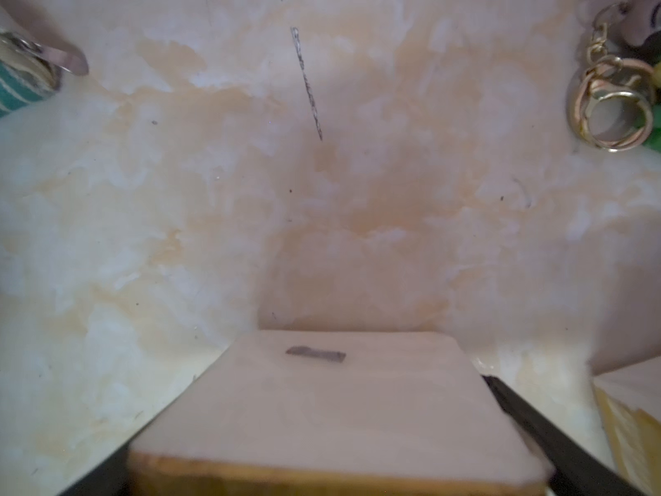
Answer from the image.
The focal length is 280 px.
Q1. Please say whether the green toy at column 613, row 108 lies to the right of the robot's hand. Yes or no?
A1. Yes.

Q2. Is the gripper going to be short of the green toy at column 613, row 108 even after moving 4 cm in the direction it points? Yes or no?
A2. Yes.

Q3. Which vertical way does the arm shift, in its camera's picture, to aim straight at the green toy at column 613, row 108?
A3. Up, in its own frame.

